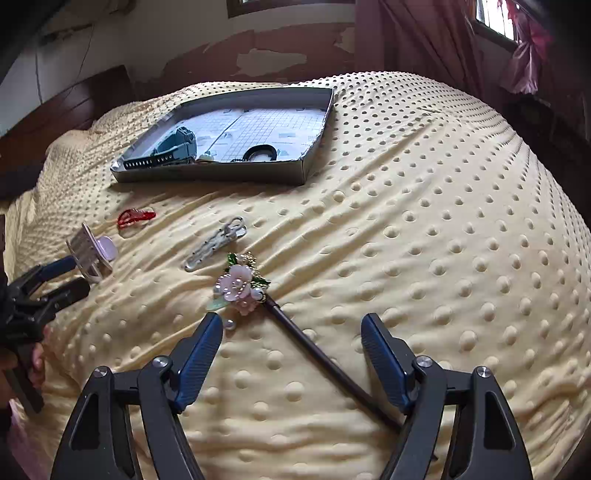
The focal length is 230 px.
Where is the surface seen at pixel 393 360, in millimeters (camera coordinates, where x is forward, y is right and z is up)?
(74, 39, -39)

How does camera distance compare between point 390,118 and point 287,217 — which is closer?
point 287,217

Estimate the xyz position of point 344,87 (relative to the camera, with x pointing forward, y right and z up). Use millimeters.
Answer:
(336, 101, 323)

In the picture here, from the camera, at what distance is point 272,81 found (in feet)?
2.963

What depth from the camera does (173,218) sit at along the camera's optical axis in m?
0.208

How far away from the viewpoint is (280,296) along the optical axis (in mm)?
139

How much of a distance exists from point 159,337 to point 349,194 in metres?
0.187

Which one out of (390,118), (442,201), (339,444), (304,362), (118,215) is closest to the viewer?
(339,444)

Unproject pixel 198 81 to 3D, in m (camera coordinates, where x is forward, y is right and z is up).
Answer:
(0.954, -0.551, 1.032)

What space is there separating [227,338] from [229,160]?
23.1 cm

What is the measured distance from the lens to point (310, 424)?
90 millimetres

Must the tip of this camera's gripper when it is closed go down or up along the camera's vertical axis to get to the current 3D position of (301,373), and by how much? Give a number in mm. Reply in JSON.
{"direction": "down", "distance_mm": 24}

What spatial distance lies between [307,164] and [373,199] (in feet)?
0.282

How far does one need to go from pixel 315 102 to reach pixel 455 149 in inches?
10.14

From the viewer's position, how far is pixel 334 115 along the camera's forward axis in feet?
1.011

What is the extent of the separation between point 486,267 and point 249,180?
0.743 feet

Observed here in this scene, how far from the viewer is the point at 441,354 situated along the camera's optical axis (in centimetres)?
9.0

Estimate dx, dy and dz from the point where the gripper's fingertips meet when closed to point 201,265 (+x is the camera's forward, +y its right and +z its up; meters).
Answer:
(0.028, -0.067, 0.030)

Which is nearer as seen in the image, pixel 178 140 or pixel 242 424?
pixel 242 424

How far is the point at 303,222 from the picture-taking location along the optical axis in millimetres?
173

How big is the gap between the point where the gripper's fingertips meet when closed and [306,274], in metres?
0.031

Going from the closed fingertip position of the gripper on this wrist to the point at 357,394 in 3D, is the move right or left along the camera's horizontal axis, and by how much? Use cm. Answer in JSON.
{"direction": "right", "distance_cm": 3.1}

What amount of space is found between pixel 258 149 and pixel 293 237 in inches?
6.86

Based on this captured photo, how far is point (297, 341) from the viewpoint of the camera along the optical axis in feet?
0.394

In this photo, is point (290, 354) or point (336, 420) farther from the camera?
point (290, 354)

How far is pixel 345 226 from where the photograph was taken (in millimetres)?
161

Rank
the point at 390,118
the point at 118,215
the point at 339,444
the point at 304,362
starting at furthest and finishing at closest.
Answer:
the point at 390,118, the point at 118,215, the point at 304,362, the point at 339,444
